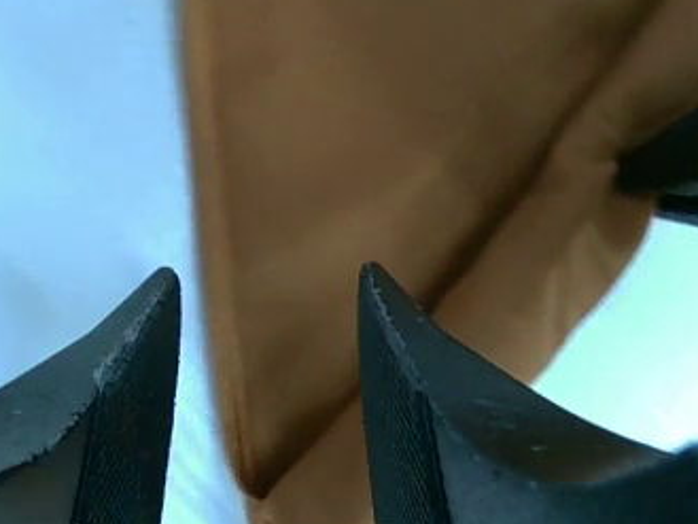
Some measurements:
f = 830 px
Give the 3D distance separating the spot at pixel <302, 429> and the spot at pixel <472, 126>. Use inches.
About 4.0in
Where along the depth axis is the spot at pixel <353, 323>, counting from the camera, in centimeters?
About 23.7cm
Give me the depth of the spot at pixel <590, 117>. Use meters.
About 0.260m
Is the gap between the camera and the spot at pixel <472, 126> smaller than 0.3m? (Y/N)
Y
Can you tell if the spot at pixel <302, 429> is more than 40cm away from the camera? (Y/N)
N
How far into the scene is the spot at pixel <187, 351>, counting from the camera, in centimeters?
About 21.7cm
